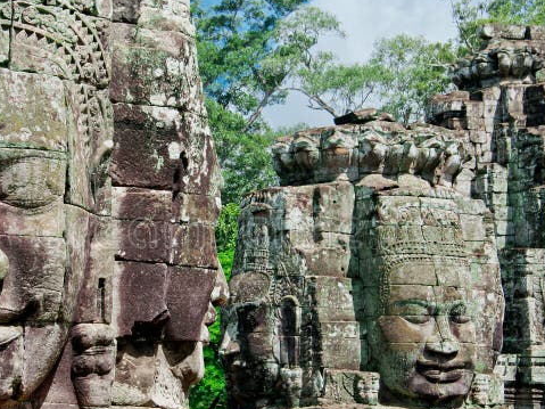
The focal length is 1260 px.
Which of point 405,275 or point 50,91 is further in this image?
point 405,275

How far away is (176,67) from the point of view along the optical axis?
6553 millimetres

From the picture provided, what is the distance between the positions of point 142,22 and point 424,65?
97.1 ft

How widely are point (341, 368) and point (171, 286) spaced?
8.37m

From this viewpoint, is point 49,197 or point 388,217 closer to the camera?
point 49,197

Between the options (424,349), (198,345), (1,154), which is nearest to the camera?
(1,154)

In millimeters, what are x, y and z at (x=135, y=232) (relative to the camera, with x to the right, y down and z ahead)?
(-690, 144, 6359)

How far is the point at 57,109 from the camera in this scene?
18.2 ft

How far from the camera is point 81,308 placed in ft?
19.2

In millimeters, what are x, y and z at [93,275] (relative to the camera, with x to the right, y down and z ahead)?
(-853, 337, 6001)

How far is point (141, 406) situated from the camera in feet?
20.7

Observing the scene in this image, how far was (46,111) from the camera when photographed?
5500 millimetres

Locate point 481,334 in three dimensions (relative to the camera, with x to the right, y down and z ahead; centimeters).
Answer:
(257, 159, 1564)

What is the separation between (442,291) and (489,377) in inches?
67.4

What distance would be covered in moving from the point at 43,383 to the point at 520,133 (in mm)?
15585

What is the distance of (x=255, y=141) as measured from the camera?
31191 mm

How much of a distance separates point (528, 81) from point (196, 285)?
15.6 m

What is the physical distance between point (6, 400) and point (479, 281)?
1093 cm

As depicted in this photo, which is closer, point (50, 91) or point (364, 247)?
point (50, 91)

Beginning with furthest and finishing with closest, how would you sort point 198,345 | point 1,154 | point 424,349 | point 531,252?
point 531,252
point 424,349
point 198,345
point 1,154

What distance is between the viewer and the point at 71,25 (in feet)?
18.9

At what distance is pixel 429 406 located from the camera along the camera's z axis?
47.5 feet

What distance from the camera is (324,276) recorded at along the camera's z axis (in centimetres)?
1482
